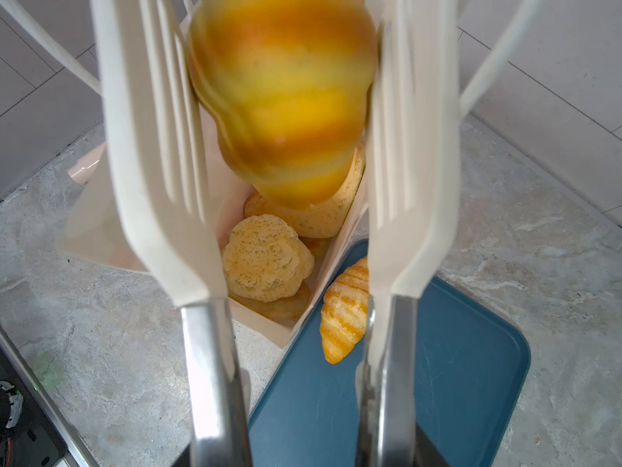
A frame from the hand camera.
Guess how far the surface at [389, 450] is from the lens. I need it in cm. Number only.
5.9
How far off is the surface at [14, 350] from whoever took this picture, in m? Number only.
0.339
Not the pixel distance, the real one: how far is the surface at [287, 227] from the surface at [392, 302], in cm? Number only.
20.2
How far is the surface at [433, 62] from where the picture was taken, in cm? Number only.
6.4
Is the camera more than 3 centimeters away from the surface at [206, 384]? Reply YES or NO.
YES.
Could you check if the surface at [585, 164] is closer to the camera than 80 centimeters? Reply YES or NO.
YES.
